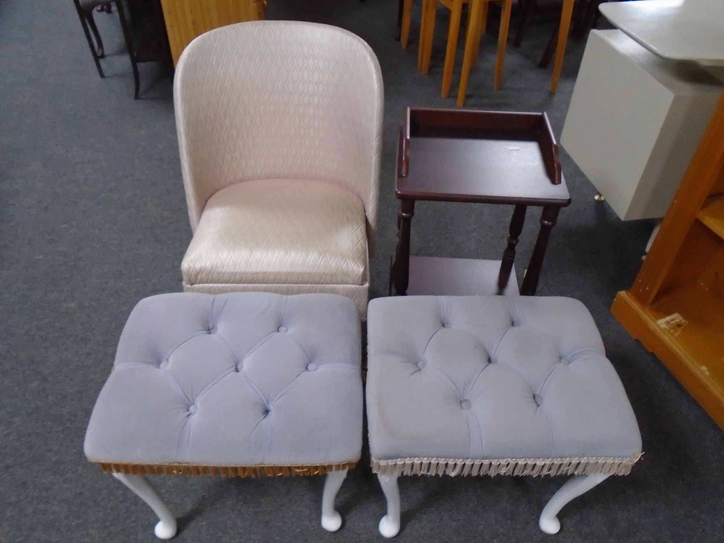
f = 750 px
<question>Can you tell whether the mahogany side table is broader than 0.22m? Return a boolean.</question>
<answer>true</answer>
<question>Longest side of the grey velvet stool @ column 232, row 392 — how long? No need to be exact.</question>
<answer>0.5m</answer>
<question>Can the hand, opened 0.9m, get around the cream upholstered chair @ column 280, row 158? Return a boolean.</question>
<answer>true</answer>
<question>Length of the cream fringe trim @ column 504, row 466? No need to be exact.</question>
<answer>0.5m</answer>
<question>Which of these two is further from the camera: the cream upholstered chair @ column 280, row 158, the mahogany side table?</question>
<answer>the cream upholstered chair</answer>
